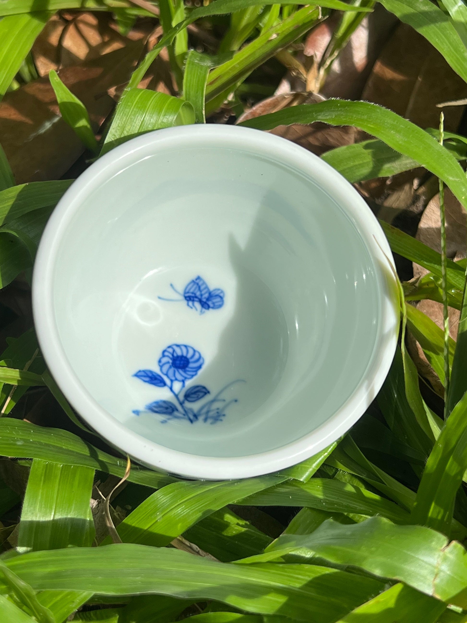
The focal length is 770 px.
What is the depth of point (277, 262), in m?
0.179
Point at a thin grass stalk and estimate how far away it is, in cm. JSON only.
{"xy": [444, 271], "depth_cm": 15.8}
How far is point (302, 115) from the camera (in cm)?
16.1
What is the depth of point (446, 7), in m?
0.153
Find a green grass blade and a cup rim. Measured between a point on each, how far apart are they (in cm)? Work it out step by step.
Green grass blade: pixel (199, 580), depth: about 13.0 cm
Cup rim: pixel (159, 451), depth: about 13.3 cm
Offset across the image: about 2.3 cm
Depth offset = 13.3 - 13.0 = 0.3 cm
Total distance = sqrt(offset across the image^2 + depth offset^2) = sqrt(2.3^2 + 0.3^2) = 2.3 cm
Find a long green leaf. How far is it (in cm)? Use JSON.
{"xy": [184, 508], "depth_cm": 14.5}
